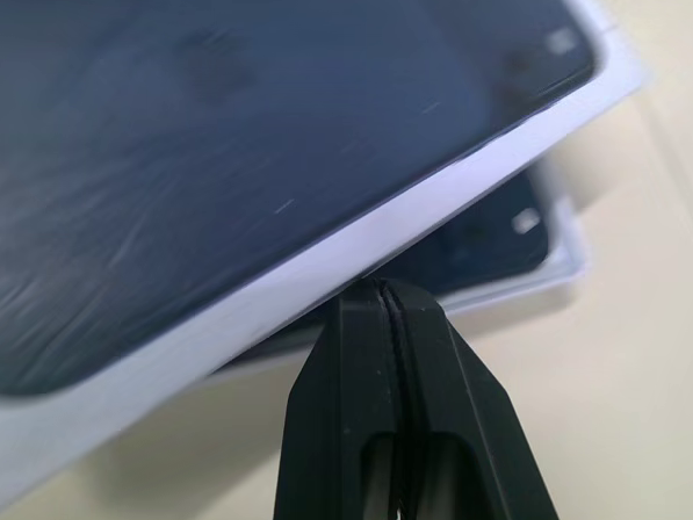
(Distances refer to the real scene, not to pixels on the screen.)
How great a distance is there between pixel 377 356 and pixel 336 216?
33 millimetres

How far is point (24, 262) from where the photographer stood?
7.3 centimetres

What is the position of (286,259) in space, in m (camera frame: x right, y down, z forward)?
(-0.011, 0.000, 0.083)

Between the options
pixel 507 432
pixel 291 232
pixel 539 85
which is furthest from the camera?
pixel 539 85

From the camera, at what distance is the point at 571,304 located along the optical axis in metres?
0.159

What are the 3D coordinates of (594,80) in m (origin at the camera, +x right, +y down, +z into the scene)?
(0.067, -0.049, 0.124)

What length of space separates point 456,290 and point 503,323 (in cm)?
2.1

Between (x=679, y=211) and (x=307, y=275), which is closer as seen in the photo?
(x=307, y=275)

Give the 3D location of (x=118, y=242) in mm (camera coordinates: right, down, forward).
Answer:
(-40, -3, 78)

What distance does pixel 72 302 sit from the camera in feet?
0.243

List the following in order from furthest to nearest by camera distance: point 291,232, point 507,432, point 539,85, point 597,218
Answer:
point 597,218 → point 539,85 → point 291,232 → point 507,432

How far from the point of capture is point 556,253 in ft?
0.537

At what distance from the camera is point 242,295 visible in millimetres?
78

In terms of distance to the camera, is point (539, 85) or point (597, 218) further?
point (597, 218)

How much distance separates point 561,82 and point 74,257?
121 millimetres

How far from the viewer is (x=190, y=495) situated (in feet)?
0.324

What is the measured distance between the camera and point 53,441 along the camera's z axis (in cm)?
6.7

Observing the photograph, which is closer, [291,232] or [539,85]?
[291,232]

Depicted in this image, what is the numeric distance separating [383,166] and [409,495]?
0.207ft

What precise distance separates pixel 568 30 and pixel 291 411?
0.130 meters

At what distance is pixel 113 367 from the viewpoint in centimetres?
7.0

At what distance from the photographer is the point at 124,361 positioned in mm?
70

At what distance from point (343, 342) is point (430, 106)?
0.219 feet
